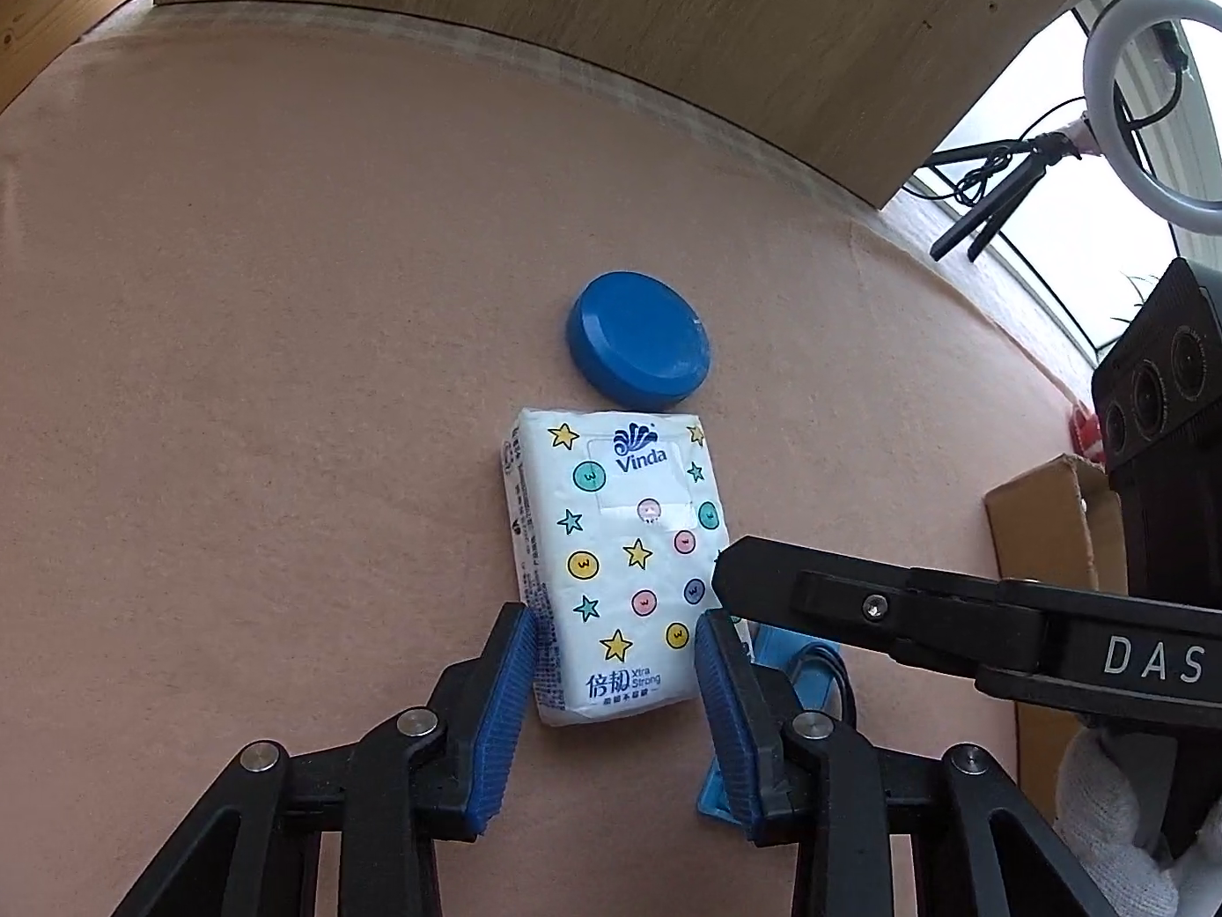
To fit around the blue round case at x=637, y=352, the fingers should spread 4.9cm.
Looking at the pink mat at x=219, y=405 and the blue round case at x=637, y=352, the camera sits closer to the pink mat.
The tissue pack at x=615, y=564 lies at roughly 11.9cm from the camera.
